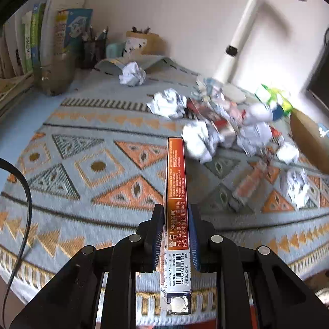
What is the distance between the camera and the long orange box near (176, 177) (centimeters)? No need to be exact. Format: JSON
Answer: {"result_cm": 14}
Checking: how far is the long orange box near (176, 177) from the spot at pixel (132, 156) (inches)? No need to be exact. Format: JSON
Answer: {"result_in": 3}
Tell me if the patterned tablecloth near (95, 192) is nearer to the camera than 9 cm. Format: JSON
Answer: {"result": false}
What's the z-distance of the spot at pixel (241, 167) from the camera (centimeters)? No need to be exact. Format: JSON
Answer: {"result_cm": 21}
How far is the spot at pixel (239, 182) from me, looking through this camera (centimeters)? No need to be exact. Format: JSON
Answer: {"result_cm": 19}
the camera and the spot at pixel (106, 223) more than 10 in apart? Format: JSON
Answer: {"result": false}
